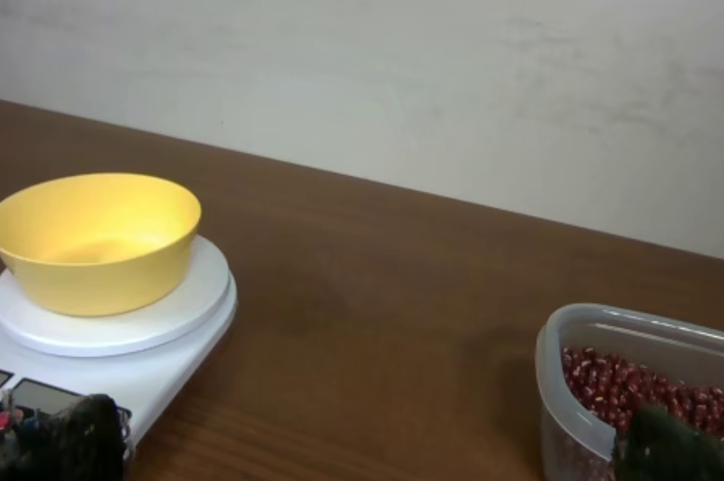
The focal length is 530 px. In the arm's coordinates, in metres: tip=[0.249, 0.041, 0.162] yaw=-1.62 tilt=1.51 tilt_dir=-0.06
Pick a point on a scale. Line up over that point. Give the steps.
Scale: pixel (2, 346)
Going straight down, the gripper lands: below the picture
Gap right in the picture ≈ -0.200 m
Gap up in the picture ≈ 0.165 m
Picture right, in the arm's axes = (cos(yaw), sin(yaw)) = (cos(-1.62), sin(-1.62)) = (-0.049, -0.999)
Picture up, in the arm's axes = (-sin(yaw), cos(yaw)) = (0.999, -0.049)
Move = gap right × picture right + gap up × picture up = -0.200 × (-0.049, -0.999) + 0.165 × (0.999, -0.049) = (0.175, 0.192) m
Target = tip + move = (0.249, 0.041) + (0.175, 0.192) = (0.424, 0.233) m
Length of the move = √(0.175² + 0.192²) = 0.260 m
Lined up before moving (within 0.02 m)? 0.260 ≥ 0.02, so no
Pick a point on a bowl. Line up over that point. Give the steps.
Bowl: pixel (92, 233)
Going straight down, the gripper lands: below the picture
Gap right in the picture ≈ -0.189 m
Gap up in the picture ≈ 0.258 m
Picture right, in the arm's axes = (cos(yaw), sin(yaw)) = (cos(-1.62), sin(-1.62)) = (-0.049, -0.999)
Picture up, in the arm's axes = (-sin(yaw), cos(yaw)) = (0.999, -0.049)
Move = gap right × picture right + gap up × picture up = -0.189 × (-0.049, -0.999) + 0.258 × (0.999, -0.049) = (0.267, 0.176) m
Target = tip + move = (0.249, 0.041) + (0.267, 0.176) = (0.516, 0.217) m
Length of the move = √(0.267² + 0.176²) = 0.320 m
Lined up before moving (within 0.02 m)? 0.320 ≥ 0.02, so no
